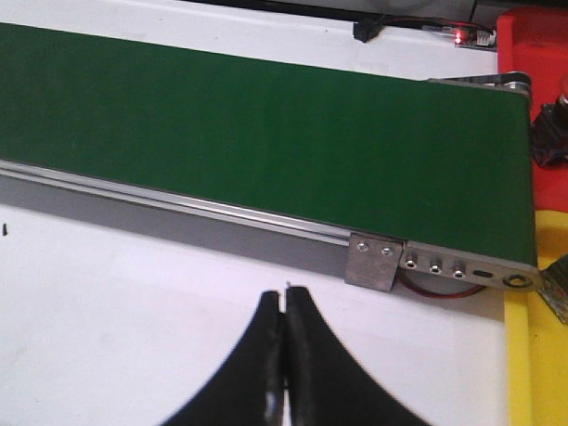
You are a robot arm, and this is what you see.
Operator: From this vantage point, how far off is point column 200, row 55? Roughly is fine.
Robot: 390 mm
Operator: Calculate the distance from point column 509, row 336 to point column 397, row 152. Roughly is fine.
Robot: 138 mm
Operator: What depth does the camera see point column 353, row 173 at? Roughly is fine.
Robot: 315 mm
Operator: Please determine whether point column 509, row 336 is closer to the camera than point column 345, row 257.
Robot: Yes
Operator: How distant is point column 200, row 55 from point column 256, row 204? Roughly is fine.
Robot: 165 mm
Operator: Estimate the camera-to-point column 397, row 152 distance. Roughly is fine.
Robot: 323 mm
